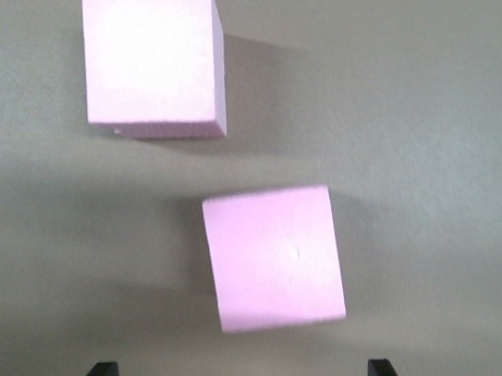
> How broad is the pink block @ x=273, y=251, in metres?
0.059 m
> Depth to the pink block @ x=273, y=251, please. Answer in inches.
7.9 in
